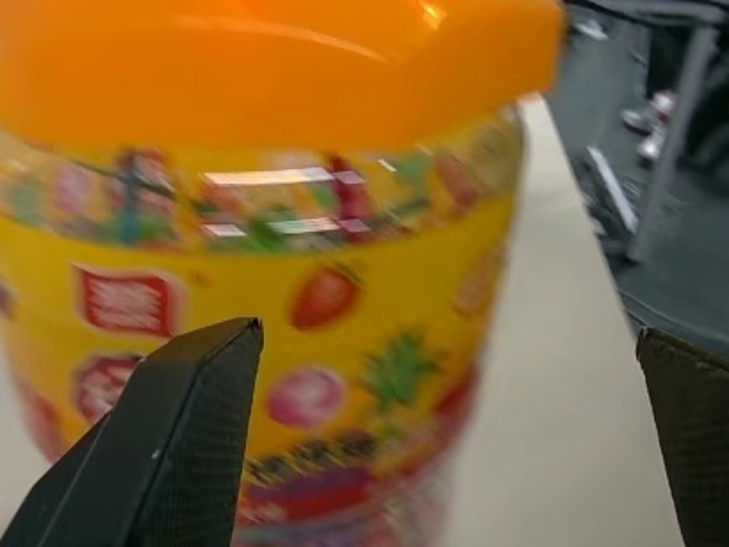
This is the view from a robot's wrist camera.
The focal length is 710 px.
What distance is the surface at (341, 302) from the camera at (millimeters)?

121 mm

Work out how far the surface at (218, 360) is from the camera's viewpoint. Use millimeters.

82 mm

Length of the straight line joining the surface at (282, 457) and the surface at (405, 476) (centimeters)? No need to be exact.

3 cm

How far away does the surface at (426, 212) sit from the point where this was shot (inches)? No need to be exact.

5 in

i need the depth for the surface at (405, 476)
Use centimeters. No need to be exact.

16 cm

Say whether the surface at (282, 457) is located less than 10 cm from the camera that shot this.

nope

